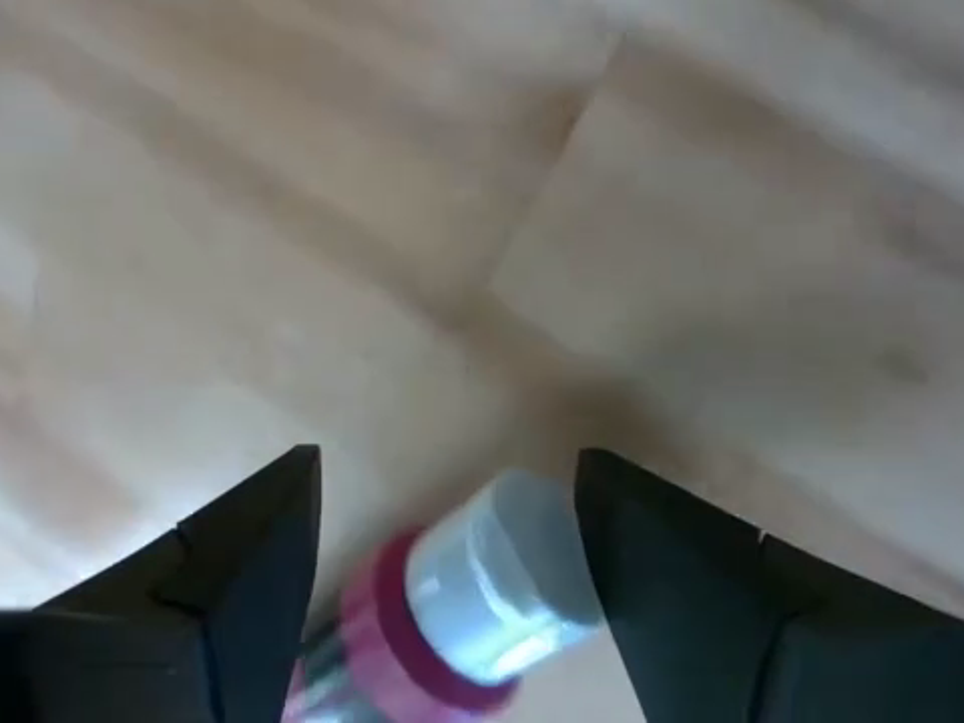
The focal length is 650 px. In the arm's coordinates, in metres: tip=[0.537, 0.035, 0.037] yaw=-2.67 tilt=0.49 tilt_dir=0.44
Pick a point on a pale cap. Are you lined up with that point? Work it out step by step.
Pale cap: pixel (460, 601)
Going straight down, the gripper lands at: (483, 460)
Gap right in the image ~ 0.005 m, ignoring height (the point only appears left of the landing spot because of the viewpoint)
Gap up in the image ~ -0.014 m
Image right, in the arm's axes = (cos(yaw), sin(yaw)) = (cos(-2.67), sin(-2.67)) = (-0.891, -0.454)
Image up, in the arm's axes = (-sin(yaw), cos(yaw)) = (0.454, -0.891)
Move = gap right * image right + gap up * image up = 0.005 * (-0.891, -0.454) + (-0.014) * (0.454, -0.891) = (-0.011, 0.010) m
Goal = tip + move = (0.537, 0.035) + (-0.011, 0.010) = (0.526, 0.045) m
Length of the move = sqrt((-0.011)**2 + 0.010**2) = 0.015 m
Lined up (within 0.02 m)? 0.015 < 0.02, so yes
